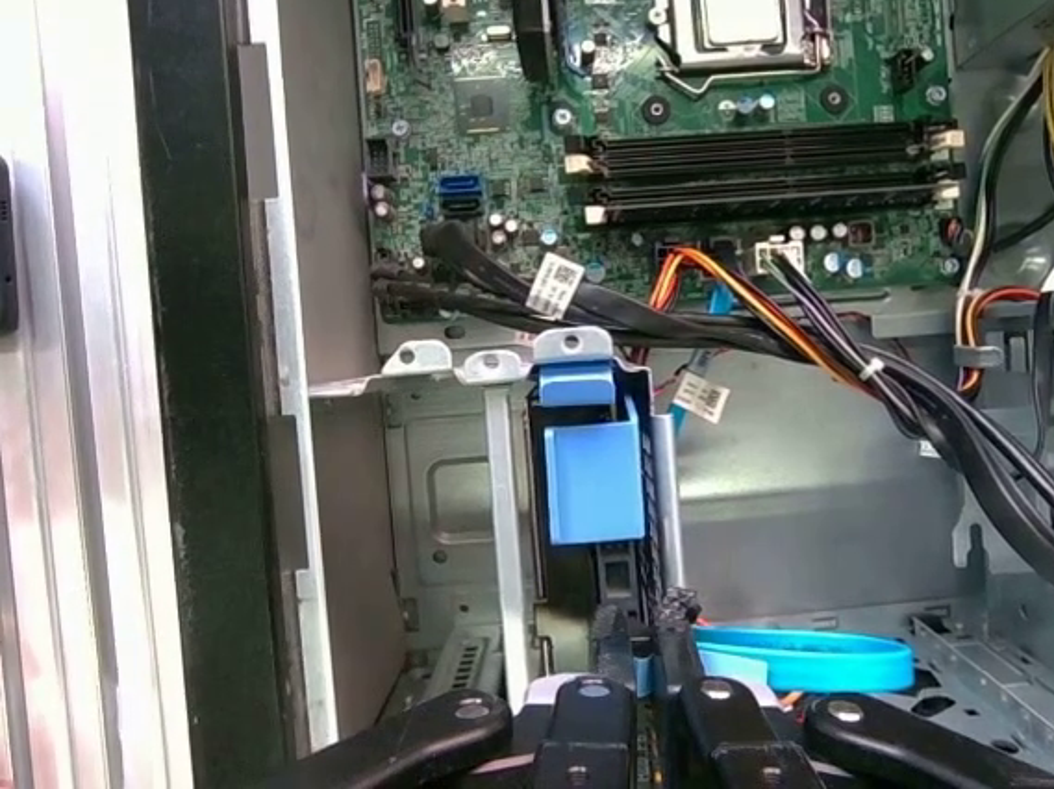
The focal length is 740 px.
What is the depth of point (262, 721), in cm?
14.2
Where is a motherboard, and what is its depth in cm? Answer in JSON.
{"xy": [606, 84], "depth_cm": 29.9}
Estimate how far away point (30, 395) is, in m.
0.31
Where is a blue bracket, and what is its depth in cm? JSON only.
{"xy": [589, 460], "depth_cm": 16.1}
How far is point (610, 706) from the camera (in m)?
0.11
